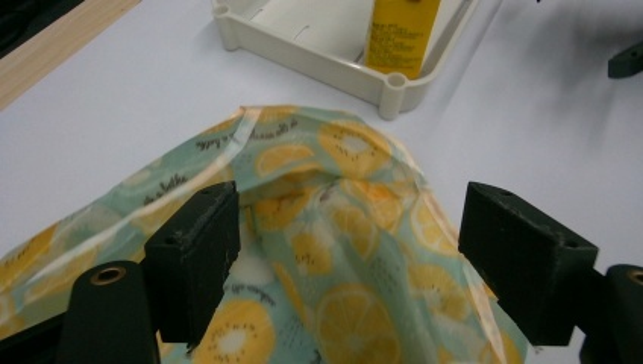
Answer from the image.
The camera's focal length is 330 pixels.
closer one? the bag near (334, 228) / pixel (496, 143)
The bag near (334, 228)
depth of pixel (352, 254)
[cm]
15.7 cm
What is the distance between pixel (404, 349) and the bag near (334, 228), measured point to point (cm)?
6.3 cm
